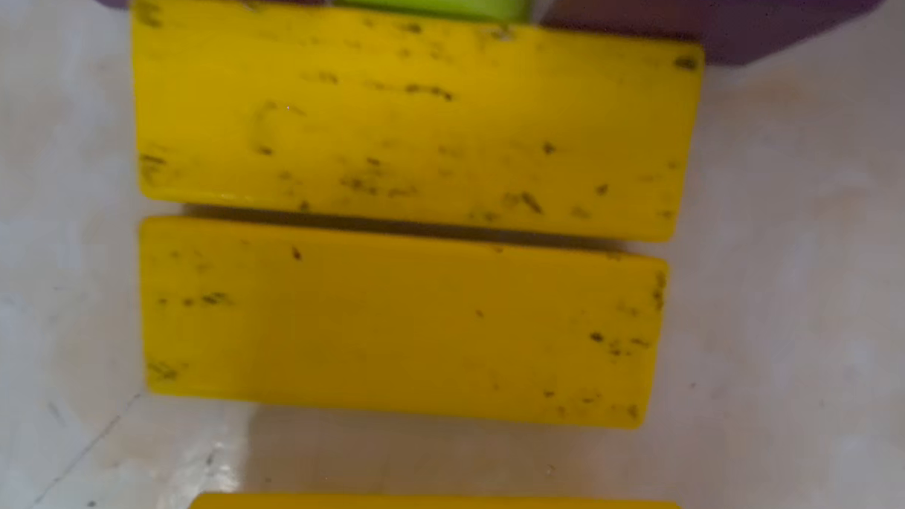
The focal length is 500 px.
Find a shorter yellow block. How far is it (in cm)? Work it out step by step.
Location: (288, 316)
Edges: (141, 303), (655, 344)
Span in the image = √((655 − 141)² + (344 − 303)²) = 516 px
Actual span ≈ 9.1 cm
Depth = focal length × actual span ÷ span in the image = 500 × 9.1 ÷ 516 = 8.8 cm
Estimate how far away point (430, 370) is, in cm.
9.3
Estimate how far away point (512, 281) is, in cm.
9.0
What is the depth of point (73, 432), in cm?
10.9
